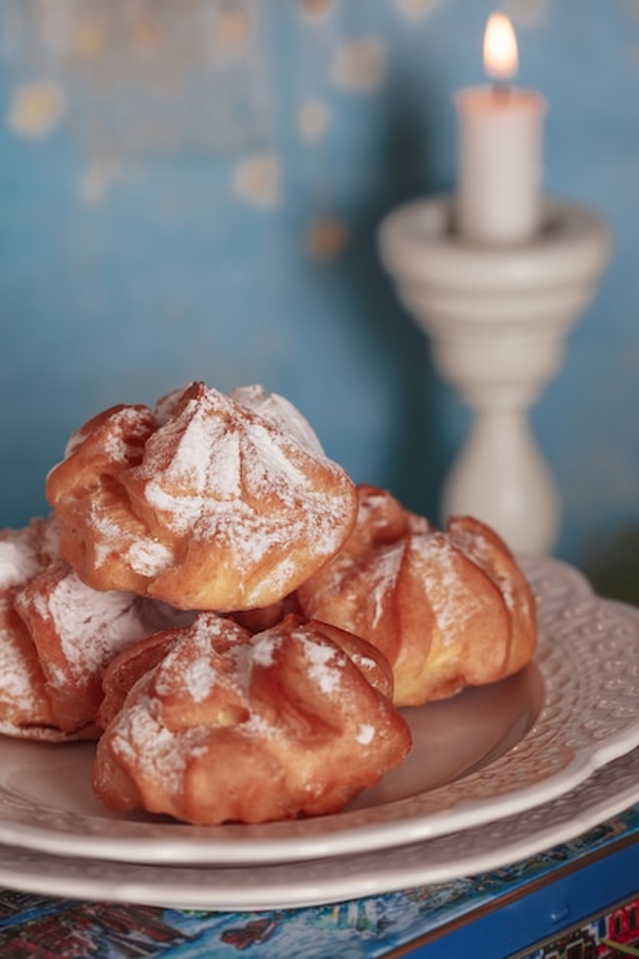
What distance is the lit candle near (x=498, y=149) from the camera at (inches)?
It's about 34.9 inches away.
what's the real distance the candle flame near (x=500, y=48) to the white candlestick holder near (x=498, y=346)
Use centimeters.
Just about 11.3 centimeters.
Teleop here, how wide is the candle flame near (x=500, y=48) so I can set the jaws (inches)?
It's about 0.4 inches across.
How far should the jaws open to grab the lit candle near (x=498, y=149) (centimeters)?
Around 3.1 centimeters, I'd say.
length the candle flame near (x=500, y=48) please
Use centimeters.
2.4 centimeters or so.
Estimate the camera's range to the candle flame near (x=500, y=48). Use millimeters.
Around 861 millimeters.
